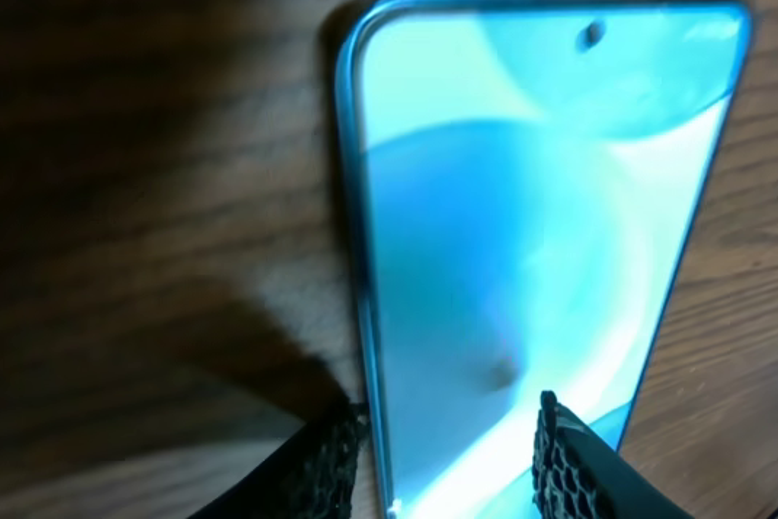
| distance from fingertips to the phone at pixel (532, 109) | 6 centimetres |
